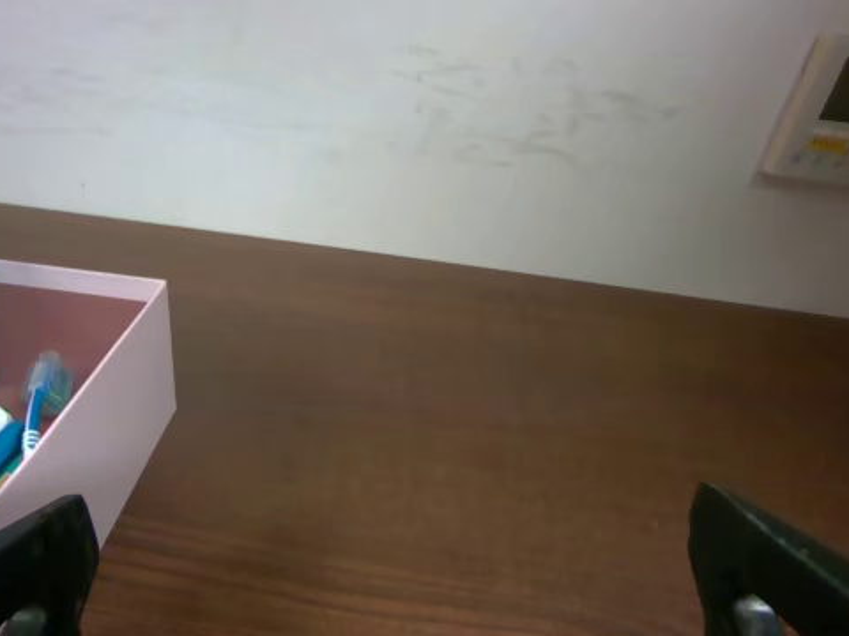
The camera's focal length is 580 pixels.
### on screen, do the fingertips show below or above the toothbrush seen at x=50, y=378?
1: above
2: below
2: below

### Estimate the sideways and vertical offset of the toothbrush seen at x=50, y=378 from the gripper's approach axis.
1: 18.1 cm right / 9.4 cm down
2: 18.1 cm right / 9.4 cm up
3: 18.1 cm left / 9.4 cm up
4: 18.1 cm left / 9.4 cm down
4: 18.1 cm left / 9.4 cm down

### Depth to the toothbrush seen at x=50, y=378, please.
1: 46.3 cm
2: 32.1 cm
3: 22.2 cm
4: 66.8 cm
2: 32.1 cm

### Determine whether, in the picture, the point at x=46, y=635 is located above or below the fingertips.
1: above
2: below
2: below

